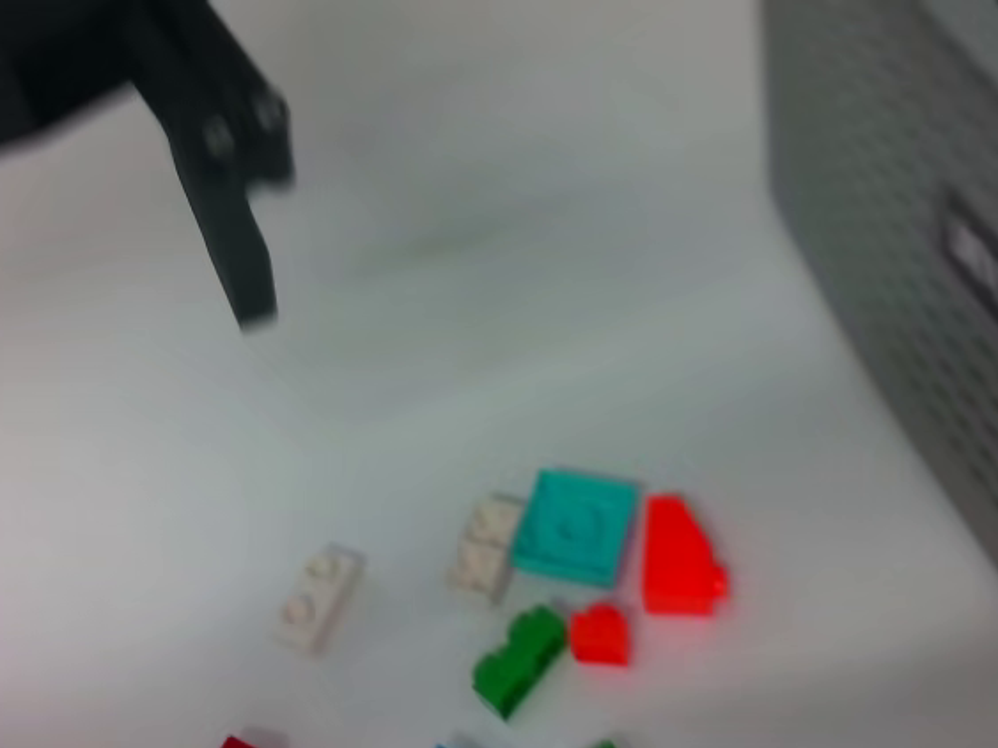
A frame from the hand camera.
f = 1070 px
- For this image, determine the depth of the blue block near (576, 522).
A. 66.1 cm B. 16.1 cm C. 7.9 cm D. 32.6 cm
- D.
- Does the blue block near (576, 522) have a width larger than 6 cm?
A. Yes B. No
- B.
